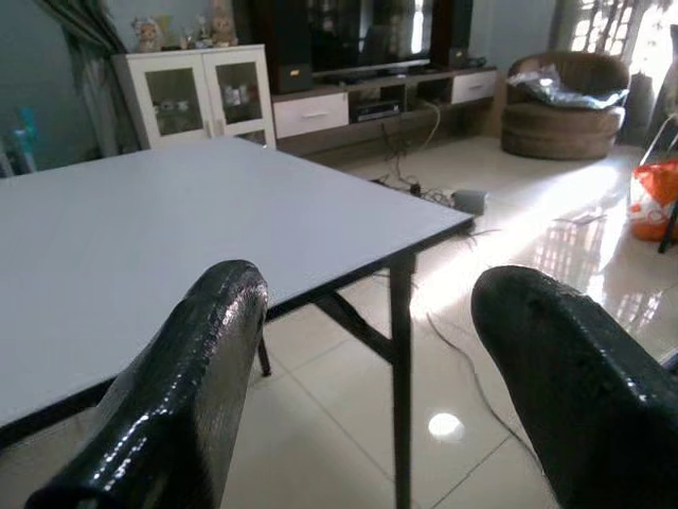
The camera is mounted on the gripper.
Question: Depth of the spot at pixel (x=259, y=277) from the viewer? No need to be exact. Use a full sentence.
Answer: The camera sees the spot at pixel (x=259, y=277) at a depth of 4 in.

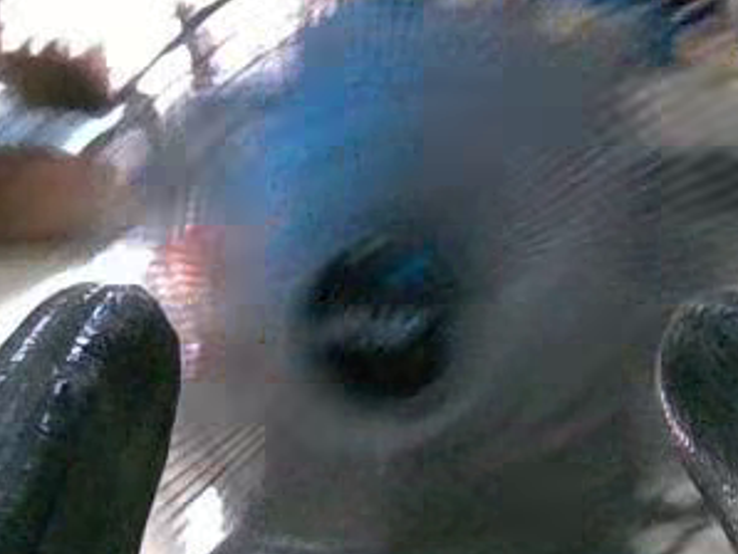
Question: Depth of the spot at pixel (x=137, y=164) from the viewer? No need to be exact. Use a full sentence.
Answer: The camera sees the spot at pixel (x=137, y=164) at a depth of 28 in.

